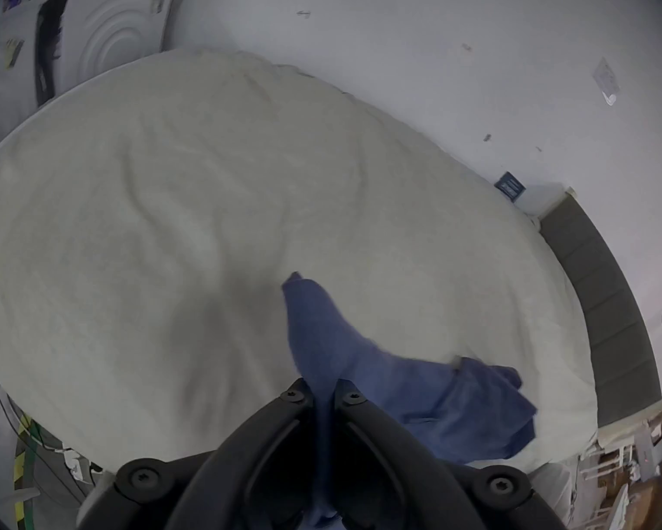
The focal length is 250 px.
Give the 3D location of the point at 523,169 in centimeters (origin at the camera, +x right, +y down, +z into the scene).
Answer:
(101.2, -51.1, 98.3)

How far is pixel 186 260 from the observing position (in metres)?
0.235

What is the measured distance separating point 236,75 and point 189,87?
0.192 metres

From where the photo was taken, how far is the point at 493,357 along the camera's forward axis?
359 millimetres

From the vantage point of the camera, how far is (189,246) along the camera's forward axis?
9.62 inches

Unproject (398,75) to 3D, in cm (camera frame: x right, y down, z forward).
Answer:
(28.1, -79.5, 81.3)

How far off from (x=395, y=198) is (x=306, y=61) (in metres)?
0.840

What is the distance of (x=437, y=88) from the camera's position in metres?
0.818

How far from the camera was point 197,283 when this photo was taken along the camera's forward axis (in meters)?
0.228

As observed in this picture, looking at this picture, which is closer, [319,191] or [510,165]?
[319,191]

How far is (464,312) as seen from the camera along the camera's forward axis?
1.256 ft

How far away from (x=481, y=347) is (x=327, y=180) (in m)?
0.389

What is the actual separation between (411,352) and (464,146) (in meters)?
1.116

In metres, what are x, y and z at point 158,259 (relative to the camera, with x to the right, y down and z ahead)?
(-0.182, -0.007, 0.220)

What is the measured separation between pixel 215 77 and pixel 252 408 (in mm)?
755

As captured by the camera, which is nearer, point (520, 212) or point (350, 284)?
point (350, 284)

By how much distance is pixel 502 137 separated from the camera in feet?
2.956

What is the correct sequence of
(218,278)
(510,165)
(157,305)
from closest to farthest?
(157,305) → (218,278) → (510,165)

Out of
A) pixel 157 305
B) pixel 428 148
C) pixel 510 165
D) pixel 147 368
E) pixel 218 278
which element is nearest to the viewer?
pixel 147 368

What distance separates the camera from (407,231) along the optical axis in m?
0.426

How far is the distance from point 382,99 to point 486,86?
1.571 feet

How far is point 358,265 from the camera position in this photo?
333 millimetres

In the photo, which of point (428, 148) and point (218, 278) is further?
point (428, 148)
